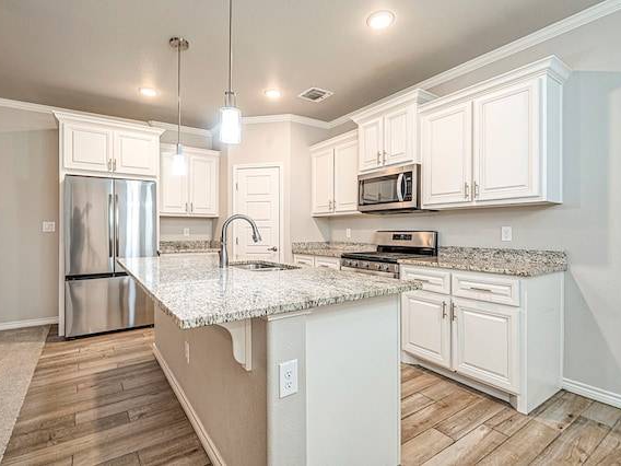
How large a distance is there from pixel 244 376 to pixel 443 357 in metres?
1.78

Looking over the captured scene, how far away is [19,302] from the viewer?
3.78 metres

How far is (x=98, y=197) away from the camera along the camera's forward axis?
11.7ft

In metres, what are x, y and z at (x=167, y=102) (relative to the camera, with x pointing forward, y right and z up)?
(3.86, -1.64, 1.50)

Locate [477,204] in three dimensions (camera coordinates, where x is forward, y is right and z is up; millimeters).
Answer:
(2676, 1286, 223)

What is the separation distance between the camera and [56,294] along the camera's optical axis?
397cm

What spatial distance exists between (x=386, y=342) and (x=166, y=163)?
3823 millimetres

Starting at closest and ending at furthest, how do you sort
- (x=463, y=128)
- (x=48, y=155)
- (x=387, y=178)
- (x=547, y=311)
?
(x=547, y=311)
(x=463, y=128)
(x=387, y=178)
(x=48, y=155)

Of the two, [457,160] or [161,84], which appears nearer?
[457,160]

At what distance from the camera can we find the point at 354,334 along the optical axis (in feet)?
4.77

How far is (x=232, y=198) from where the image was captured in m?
4.47

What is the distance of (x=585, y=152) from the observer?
2.38m

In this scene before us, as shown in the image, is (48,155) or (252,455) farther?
(48,155)

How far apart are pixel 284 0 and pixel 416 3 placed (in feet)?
2.80

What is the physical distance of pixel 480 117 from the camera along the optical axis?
8.57 ft

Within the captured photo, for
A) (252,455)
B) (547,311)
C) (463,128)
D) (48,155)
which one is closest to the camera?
(252,455)

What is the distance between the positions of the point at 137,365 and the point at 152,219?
5.60ft

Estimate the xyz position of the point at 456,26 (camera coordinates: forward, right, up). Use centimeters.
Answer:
(249, 105, 149)

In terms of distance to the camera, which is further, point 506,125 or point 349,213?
point 349,213

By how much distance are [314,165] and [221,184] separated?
4.37 ft

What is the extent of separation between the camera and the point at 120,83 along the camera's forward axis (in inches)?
131

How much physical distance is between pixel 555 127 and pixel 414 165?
3.34 ft

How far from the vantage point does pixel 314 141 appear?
460 cm
